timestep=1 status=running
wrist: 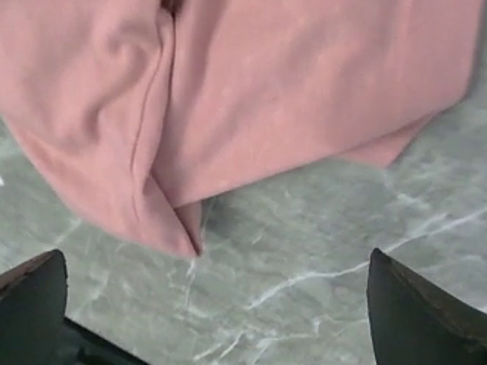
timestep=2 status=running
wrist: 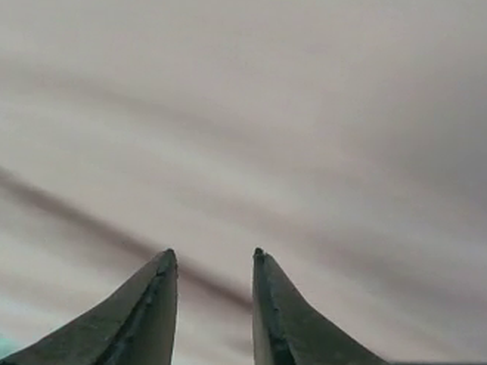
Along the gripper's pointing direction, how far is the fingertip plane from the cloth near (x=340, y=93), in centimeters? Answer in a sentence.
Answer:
Projected onto the approach axis, the distance from the fingertips to the cloth near (x=340, y=93) comes to 5.9 cm.
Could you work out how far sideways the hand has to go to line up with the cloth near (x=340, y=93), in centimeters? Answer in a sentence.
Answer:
Taken left-right from the claw, the cloth near (x=340, y=93) is located 3.8 cm right.
